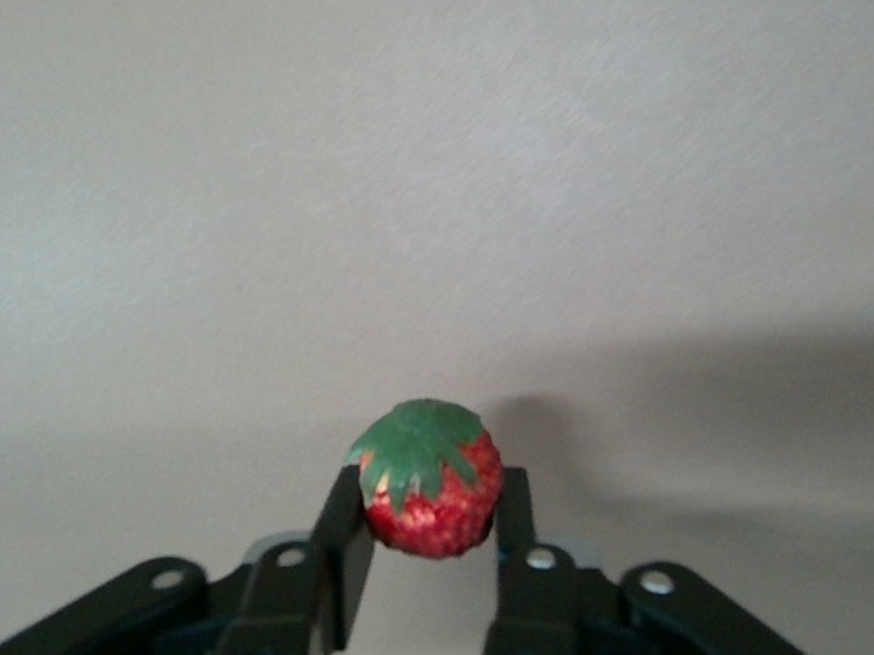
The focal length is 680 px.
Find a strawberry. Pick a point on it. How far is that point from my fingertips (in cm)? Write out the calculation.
Where the fingertips would meet: pixel (437, 507), depth ≈ 16.4 cm
Strawberry: pixel (429, 459), depth ≈ 13.6 cm
Forward = object depth - fingertip depth = 13.6 - 16.4 = -2.8 cm
Right of the fingertips ≈ 0.0 cm
Down from the fingertips ≈ -2.0 cm
Straight-line distance = √(forward² + right² + down²) = √((-2.8)² + 0.0² + (-2.0)²) = 3.4 cm
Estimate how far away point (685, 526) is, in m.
0.173
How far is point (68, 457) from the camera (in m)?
0.232
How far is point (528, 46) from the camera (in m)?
0.178
